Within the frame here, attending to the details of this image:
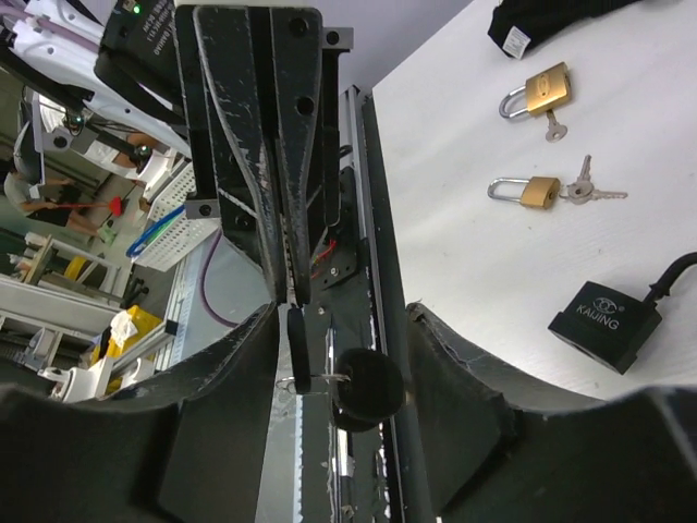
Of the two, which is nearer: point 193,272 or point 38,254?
point 193,272

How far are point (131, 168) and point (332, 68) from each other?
55.43 inches

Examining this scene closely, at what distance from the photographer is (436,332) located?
11.1cm

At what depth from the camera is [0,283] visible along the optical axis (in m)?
3.052

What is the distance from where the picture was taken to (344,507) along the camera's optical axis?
400 millimetres

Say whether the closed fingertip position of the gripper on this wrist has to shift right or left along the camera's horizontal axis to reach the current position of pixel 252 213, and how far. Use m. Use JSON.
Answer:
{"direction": "left", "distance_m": 0.040}

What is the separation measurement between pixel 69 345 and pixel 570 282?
4220 mm

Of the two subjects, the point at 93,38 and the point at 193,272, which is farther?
the point at 193,272

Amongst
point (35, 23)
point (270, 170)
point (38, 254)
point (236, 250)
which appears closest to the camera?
point (270, 170)

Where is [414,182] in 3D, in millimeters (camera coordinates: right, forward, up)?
(83, 535, 101)

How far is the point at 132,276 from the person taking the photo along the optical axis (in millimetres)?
4376

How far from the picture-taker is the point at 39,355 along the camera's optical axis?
320.5 cm

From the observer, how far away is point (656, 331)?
0.943 ft

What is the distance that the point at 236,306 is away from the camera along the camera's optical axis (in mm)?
725

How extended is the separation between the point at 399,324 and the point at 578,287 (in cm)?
18.6

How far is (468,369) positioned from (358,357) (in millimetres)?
47

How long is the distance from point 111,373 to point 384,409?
1.033m

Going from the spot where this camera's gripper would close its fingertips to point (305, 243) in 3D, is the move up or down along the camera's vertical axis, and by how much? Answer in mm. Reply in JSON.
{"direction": "up", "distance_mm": 24}

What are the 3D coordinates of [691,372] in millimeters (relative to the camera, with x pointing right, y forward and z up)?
(216, 266, -69)

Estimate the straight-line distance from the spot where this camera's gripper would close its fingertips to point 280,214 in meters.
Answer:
0.042

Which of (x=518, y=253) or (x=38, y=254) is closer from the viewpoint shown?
(x=518, y=253)

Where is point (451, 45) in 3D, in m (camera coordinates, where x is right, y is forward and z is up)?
(0.147, 0.600, 0.309)

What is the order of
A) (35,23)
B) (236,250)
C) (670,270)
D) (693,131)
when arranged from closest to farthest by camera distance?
(236,250) → (670,270) → (693,131) → (35,23)

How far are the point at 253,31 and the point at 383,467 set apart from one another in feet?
1.202

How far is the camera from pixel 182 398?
0.221 ft

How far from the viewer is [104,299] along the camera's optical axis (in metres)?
4.103

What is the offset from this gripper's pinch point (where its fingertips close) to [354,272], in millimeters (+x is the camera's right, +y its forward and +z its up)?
(9, 377, 4)
